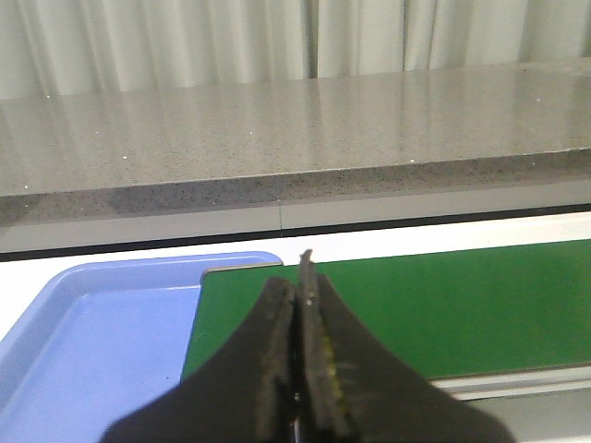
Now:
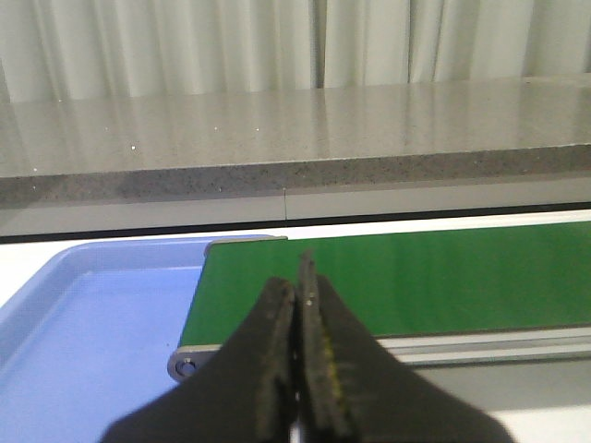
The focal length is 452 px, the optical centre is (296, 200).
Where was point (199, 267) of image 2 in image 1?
[197, 290]
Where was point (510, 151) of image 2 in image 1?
[505, 158]
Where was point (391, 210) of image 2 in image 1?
[387, 218]
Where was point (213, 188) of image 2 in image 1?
[208, 201]
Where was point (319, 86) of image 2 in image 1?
[312, 75]
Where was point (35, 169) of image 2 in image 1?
[26, 186]
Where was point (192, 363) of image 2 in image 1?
hidden
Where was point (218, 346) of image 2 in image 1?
hidden
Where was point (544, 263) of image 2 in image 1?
[538, 292]
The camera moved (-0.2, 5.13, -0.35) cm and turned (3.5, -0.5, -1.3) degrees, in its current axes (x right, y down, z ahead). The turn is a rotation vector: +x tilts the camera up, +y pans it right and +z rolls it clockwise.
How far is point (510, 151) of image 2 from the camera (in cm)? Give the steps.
In image 1: (505, 158)
Lens distortion: small
With the camera's turn undone = (505, 158) rotated by (-3.5, 0.5, 1.3) degrees = (510, 190)
Shift in y = 190 - 151 = 39 px
Pixels from centre = 190 - 200 = -10 px
Depth = (focal length × move down - pixels from centre × move ahead) / shift = (452 × 5.13 - (-10) × (-0.35)) / 39 = (2318.76 - 3.5) / 39 = 2315.26 / 39 = 59.4 cm
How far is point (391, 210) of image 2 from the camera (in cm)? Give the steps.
In image 1: (387, 218)
Lens distortion: small
With the camera's turn undone = (387, 218) rotated by (-3.5, 0.5, 1.3) degrees = (391, 248)
Shift in y = 248 - 210 = 38 px
Pixels from centre = 248 - 200 = 48 px
Depth = (focal length × move down - pixels from centre × move ahead) / shift = (452 × 5.13 - 48 × (-0.35)) / 38 = (2318.76 - (-16.8)) / 38 = 2335.56 / 38 = 61.5 cm
